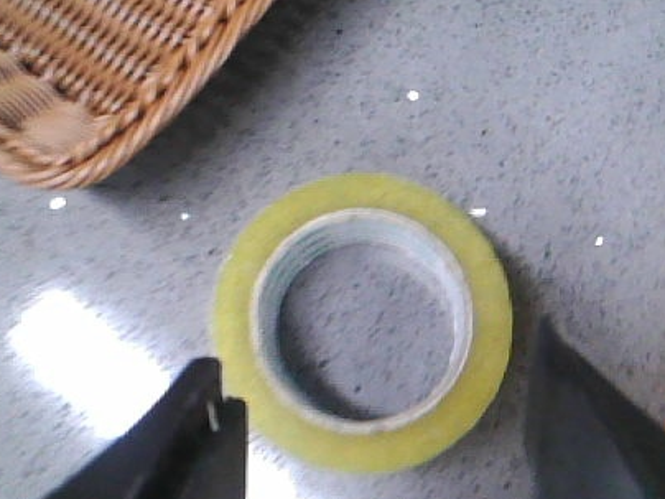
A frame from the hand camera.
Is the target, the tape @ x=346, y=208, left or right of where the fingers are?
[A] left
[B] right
[A]
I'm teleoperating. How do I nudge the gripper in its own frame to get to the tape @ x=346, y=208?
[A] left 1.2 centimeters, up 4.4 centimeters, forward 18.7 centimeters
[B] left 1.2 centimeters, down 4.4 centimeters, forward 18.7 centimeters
[B]
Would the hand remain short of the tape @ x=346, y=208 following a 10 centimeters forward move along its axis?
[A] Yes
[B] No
[A]
